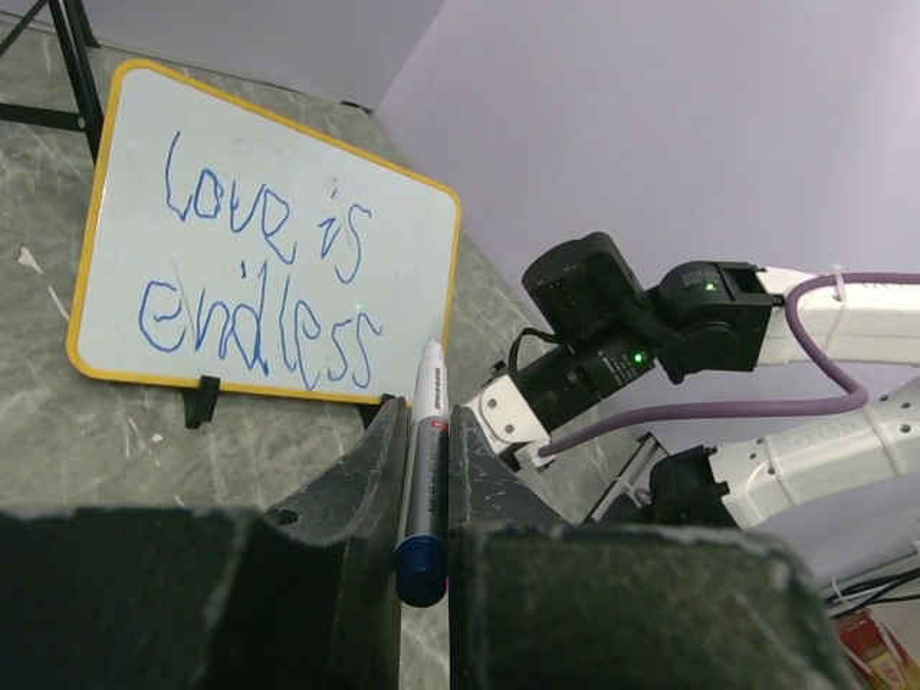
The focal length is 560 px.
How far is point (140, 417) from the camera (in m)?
0.374
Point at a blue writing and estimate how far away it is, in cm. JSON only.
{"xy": [158, 286], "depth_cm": 37.5}
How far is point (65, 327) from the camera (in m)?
0.381
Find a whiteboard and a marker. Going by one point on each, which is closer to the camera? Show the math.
Whiteboard: pixel (263, 258), depth ≈ 42.1 cm
Marker: pixel (420, 559), depth ≈ 9.3 cm
Comparison: 9.3 < 42.1
Closer: marker
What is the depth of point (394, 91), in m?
0.961
